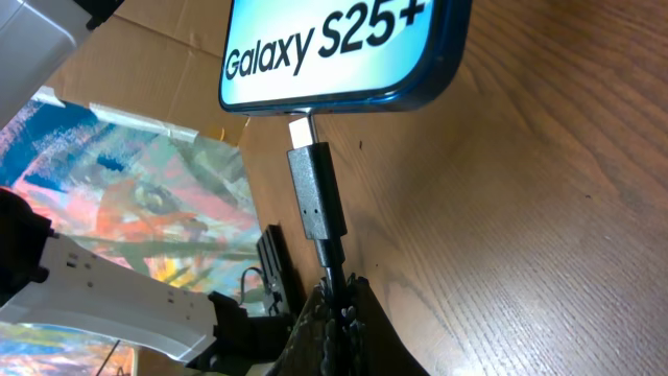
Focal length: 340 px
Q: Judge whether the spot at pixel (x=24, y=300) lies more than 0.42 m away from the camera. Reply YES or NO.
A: NO
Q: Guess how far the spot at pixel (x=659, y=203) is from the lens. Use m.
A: Approximately 0.223 m
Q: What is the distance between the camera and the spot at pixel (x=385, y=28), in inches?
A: Approximately 2.7 in
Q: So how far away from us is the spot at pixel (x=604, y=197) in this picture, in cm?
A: Approximately 24.7 cm
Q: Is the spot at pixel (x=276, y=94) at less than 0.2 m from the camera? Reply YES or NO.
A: YES
